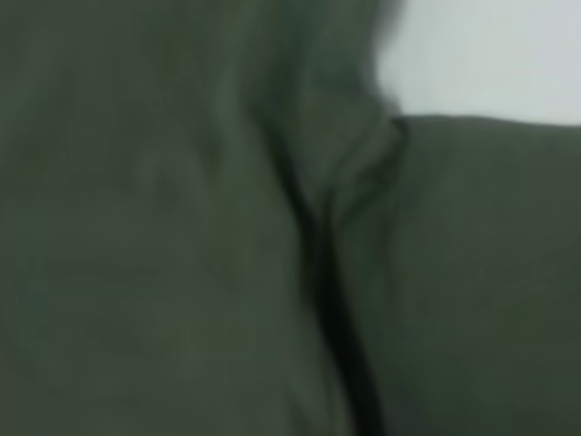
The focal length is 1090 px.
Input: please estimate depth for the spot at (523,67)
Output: 24.4 cm.
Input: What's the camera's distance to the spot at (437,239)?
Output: 23.7 cm.
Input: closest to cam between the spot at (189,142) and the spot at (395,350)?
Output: The spot at (395,350).
